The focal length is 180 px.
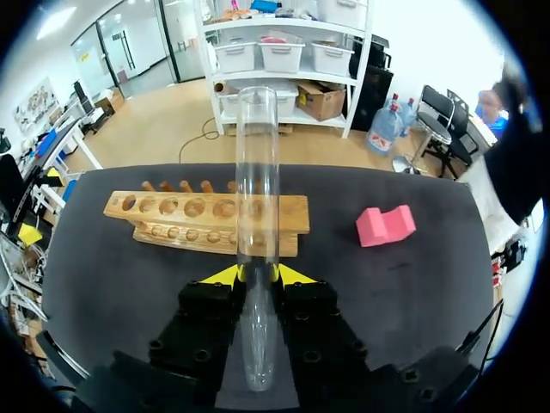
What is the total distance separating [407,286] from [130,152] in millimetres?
2325

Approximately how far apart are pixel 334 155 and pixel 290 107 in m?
0.530

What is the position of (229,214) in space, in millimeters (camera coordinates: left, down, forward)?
(31, 13, 161)

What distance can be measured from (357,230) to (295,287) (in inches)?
7.72

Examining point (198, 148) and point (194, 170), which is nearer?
point (194, 170)

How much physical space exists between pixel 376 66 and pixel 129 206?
1.802 meters

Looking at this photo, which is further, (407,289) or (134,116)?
(134,116)

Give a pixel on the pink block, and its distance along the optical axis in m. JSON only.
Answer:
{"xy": [384, 226], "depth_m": 0.196}

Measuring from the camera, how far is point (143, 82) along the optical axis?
8.814ft

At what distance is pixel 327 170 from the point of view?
29.4 cm

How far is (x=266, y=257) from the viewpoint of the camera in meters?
0.093

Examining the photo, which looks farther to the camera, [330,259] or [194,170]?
[194,170]

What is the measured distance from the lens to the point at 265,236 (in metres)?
0.093

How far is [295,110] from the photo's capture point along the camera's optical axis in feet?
4.730

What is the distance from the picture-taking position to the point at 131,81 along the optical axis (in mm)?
2610

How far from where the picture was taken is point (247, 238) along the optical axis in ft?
0.307

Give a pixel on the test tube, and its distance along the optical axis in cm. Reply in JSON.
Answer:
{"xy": [257, 172], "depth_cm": 9.4}

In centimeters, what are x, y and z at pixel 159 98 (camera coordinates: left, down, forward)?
(173.6, -169.2, 231.1)

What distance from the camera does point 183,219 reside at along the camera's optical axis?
0.515ft
